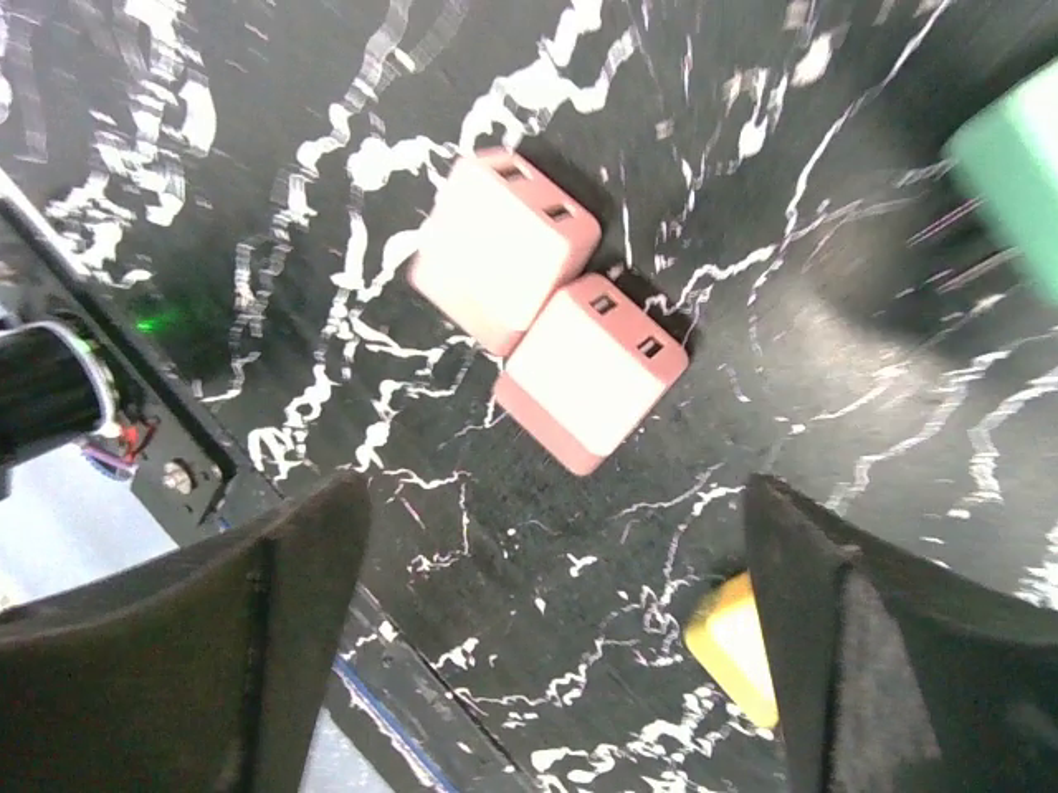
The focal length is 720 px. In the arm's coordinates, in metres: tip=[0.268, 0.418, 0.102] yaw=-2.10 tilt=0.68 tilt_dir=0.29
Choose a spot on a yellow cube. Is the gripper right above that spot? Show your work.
Yellow cube: at (721, 631)
Where the gripper would land: (670, 387)
Offset right in the picture ~ 0.022 m
Offset up in the picture ~ -0.074 m
Picture right, in the arm's axes = (cos(yaw), sin(yaw)) = (cos(-2.10), sin(-2.10)) = (-0.505, -0.863)
Picture up, in the arm's axes = (-sin(yaw), cos(yaw)) = (0.863, -0.505)
Move = offset right * picture right + offset up * picture up = 0.022 * (-0.505, -0.863) + (-0.074) * (0.863, -0.505) = (-0.075, 0.018) m
New position = tip + move = (0.268, 0.418) + (-0.075, 0.018) = (0.193, 0.436) m
Distance to move = sqrt((-0.075)**2 + 0.018**2) = 0.077 m
Lined up (within 0.02 m)? 0.077 >= 0.02, so no
